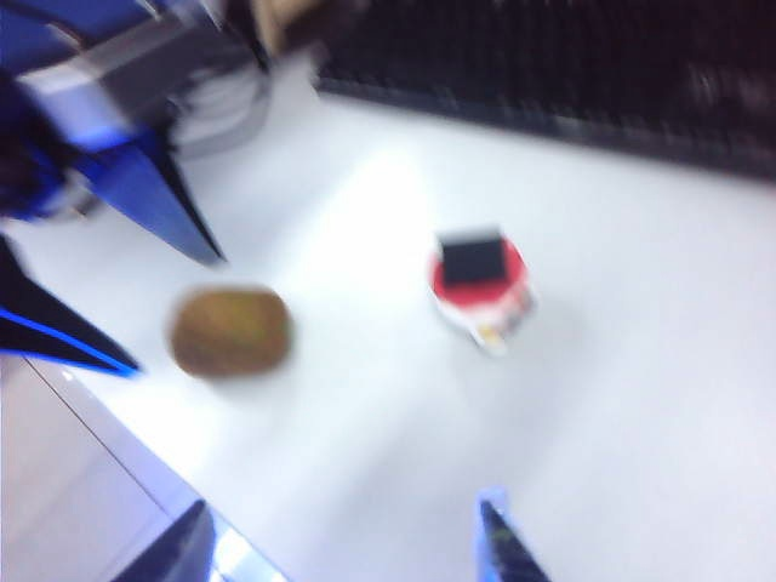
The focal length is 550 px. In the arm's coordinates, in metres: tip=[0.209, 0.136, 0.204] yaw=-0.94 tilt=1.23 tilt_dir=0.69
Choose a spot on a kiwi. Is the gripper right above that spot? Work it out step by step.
Kiwi: at (230, 332)
Going straight down, the gripper lands: below the image
Gap right in the image ≈ -0.111 m
Gap up in the image ≈ 0.140 m
Image right, in the arm's axes = (cos(yaw), sin(yaw)) = (cos(-0.94), sin(-0.94)) = (0.590, -0.808)
Image up, in the arm's axes = (-sin(yaw), cos(yaw)) = (0.808, 0.590)
Move = gap right · image right + gap up · image up = -0.111 · (0.590, -0.808) + 0.140 · (0.808, 0.590) = (0.048, 0.172) m
New position = tip + move = (0.209, 0.136) + (0.048, 0.172) = (0.257, 0.308) m
Distance to move = √(0.048² + 0.172²) = 0.179 m
Lined up (within 0.02 m)? 0.179 ≥ 0.02, so no
